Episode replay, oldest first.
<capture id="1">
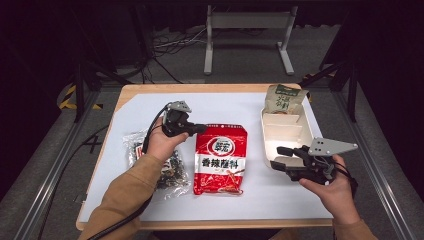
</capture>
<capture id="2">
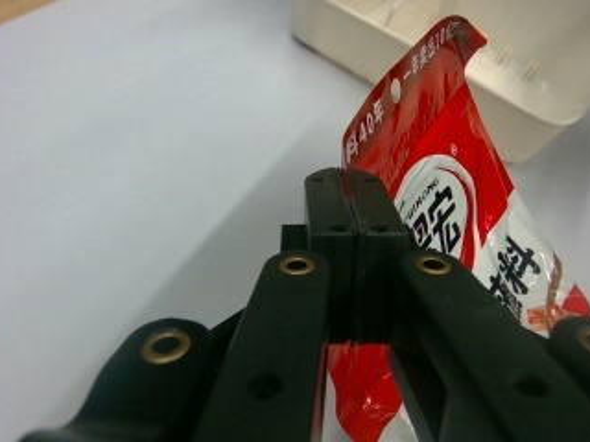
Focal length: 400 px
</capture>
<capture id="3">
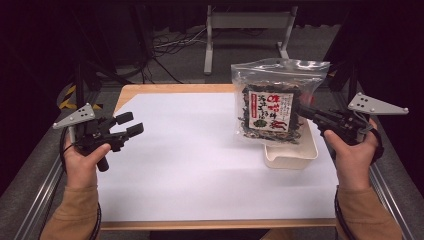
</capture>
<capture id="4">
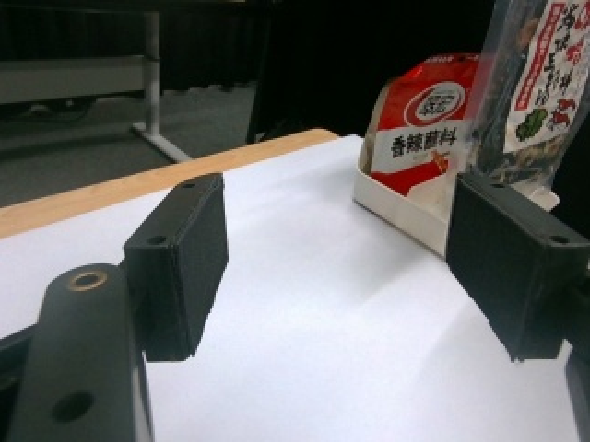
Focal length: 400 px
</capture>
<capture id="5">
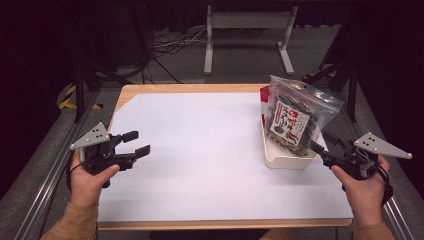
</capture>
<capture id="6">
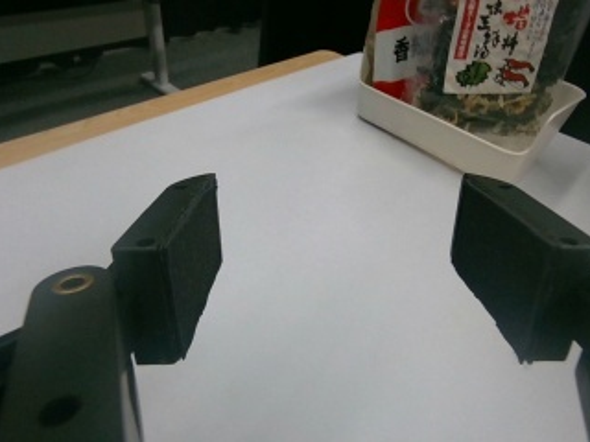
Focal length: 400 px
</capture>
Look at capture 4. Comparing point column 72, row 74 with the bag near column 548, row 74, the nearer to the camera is the bag near column 548, row 74.
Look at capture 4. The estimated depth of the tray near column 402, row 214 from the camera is 0.504 meters.
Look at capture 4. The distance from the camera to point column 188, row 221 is 0.084 meters.
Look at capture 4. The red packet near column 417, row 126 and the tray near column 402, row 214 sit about 0.113 meters from each other.
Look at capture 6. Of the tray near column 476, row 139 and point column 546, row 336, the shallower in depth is point column 546, row 336.
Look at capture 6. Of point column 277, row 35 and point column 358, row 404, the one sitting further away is point column 277, row 35.
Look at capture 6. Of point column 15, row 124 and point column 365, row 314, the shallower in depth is point column 365, row 314.
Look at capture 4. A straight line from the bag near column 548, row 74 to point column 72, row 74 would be 1.745 meters long.
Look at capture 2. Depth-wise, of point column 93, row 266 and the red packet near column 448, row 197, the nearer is the red packet near column 448, row 197.
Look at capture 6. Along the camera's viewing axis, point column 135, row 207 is 0.359 meters out.
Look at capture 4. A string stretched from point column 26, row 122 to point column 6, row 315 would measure 1.955 meters.
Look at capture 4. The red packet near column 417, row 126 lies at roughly 0.495 meters from the camera.
